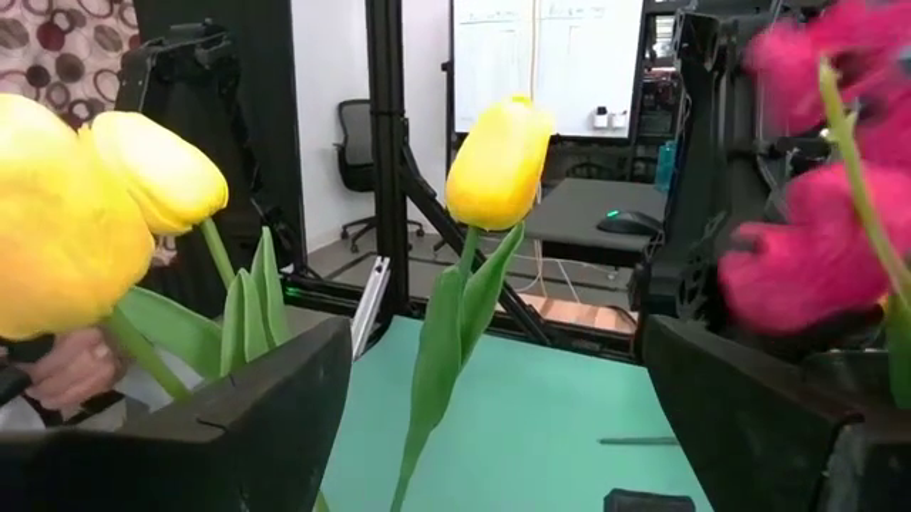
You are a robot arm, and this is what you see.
How should I move, left or right, to get my gripper in line with the long leaf seen at (x=178, y=329)?
Pretty sure it's left.
How far must the jaws travel forward to reach the level of the long leaf seen at (x=178, y=329)?
About 36 mm along the axis.
